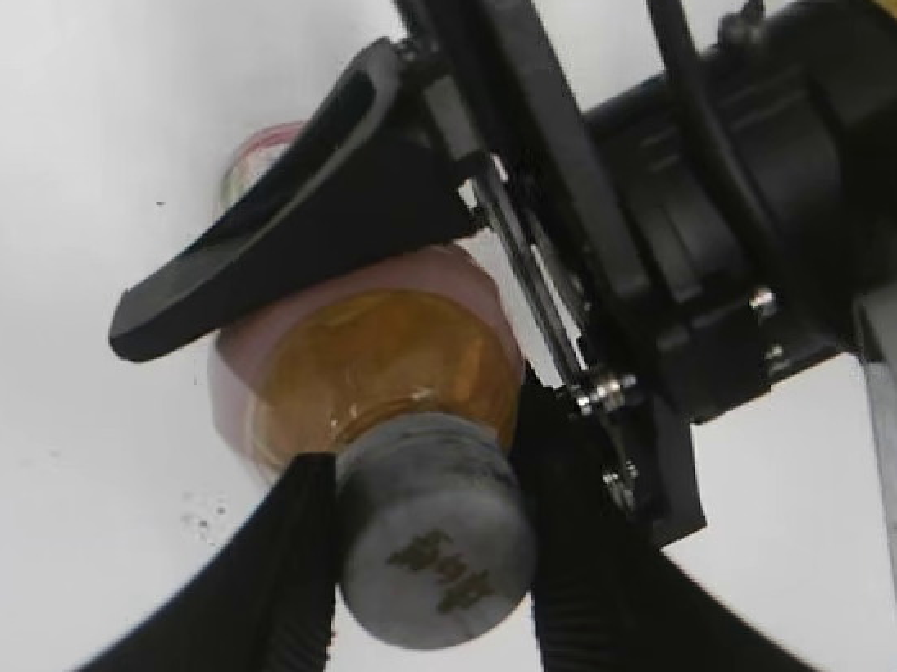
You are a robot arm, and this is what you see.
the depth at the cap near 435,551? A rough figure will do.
0.10 m

